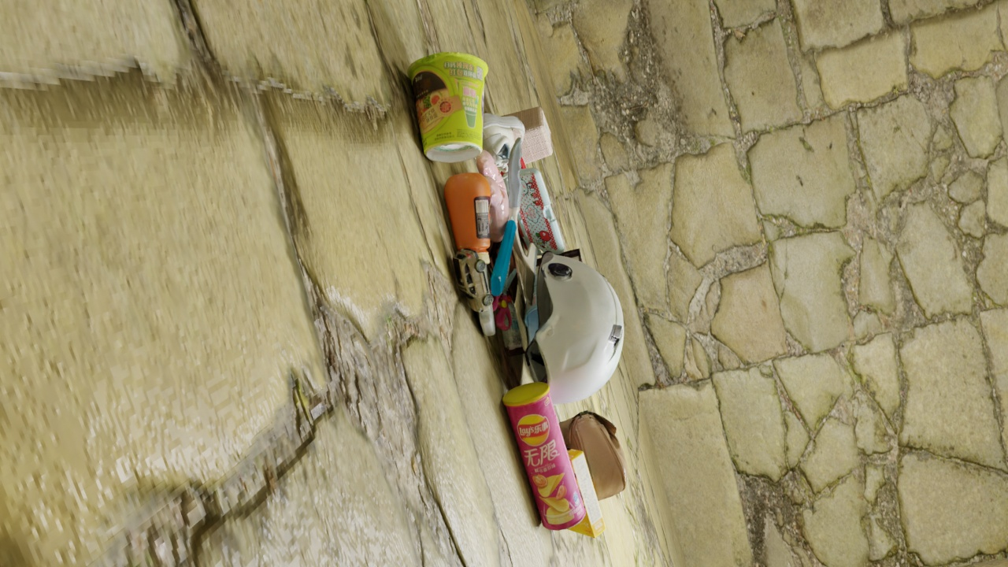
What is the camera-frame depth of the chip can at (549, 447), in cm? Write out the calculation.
Edge pixels: (522, 384), (566, 528)
Physical size parallel to the image plane ≈ 22.3 cm
Size in the image = √((566 − 522)² + (528 − 384)²) = 151 px
Focal length ≈ 720 px
Depth = focal length × physical size / size in the image = 720 × 22.3 / 151 = 106.3 cm
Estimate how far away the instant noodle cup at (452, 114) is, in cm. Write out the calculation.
Edge pixels: (447, 52), (447, 162)
Physical size parallel to the image plane ≈ 15.1 cm
Size in the image = 162 − 52 = 110 px
Depth = focal length × physical size / size in the image = 720 × 15.1 / 110 = 98.8 cm
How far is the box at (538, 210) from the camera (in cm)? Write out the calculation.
Edge pixels: (521, 167), (549, 251)
Physical size parallel to the image plane ≈ 17.8 cm
Size in the image = √((549 − 521)² + (251 − 167)²) = 89 px
Depth = focal length × physical size / size in the image = 720 × 17.8 / 89 = 144.0 cm
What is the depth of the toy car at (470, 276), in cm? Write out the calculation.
Edge pixels: (470, 249), (475, 311)
Physical size parallel to the image plane ≈ 8.5 cm
Size in the image = √((475 − 470)² + (311 − 249)²) = 62 px
Depth = focal length × physical size / size in the image = 720 × 8.5 / 62 = 98.7 cm
